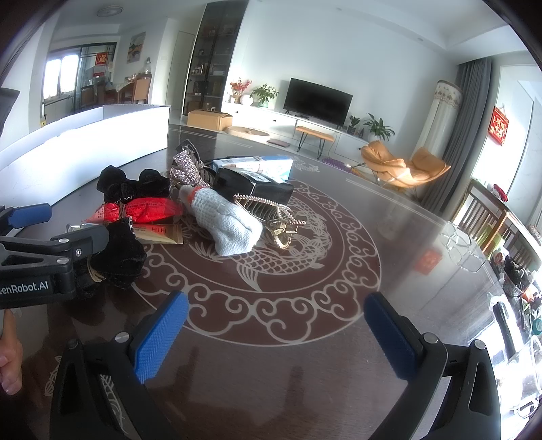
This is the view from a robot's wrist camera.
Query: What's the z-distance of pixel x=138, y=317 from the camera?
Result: Around 12.8 centimetres.
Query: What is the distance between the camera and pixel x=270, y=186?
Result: I'd estimate 24.0 centimetres.
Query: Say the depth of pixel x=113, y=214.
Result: It's about 17.5 centimetres away.
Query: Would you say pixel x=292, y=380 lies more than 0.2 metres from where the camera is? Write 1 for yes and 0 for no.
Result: 0
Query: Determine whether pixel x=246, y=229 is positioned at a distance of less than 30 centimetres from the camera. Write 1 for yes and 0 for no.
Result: 1
